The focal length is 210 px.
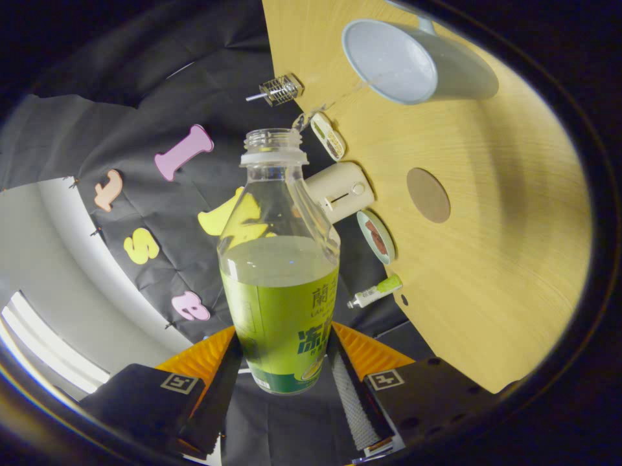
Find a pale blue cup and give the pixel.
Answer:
(403, 61)

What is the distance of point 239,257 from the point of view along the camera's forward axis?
0.259 feet

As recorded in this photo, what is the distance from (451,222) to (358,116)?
0.318m

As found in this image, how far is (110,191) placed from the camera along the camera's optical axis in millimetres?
656

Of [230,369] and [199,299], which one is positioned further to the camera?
[199,299]

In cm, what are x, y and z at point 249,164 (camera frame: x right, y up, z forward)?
(-2.6, 3.5, 8.4)

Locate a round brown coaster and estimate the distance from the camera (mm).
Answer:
(428, 195), 333 mm

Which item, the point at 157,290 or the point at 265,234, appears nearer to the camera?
the point at 265,234

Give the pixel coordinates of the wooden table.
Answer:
[500,272]

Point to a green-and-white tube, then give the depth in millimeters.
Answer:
(376, 292), 645 millimeters

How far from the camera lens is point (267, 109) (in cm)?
63.7

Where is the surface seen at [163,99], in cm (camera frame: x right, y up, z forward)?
(-61.3, 69.1, 54.1)

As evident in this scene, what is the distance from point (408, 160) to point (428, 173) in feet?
0.188

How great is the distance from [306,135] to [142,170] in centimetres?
74.8

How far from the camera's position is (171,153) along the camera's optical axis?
0.669 metres

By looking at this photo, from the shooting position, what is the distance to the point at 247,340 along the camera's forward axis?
0.094m

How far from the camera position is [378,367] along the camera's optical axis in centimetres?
7.5

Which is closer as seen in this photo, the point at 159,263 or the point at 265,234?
the point at 265,234

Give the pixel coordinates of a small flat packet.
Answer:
[329, 136]

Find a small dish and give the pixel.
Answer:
(376, 237)

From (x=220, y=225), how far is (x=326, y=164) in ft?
1.641

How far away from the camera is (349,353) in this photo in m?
0.091

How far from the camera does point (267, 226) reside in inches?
3.20
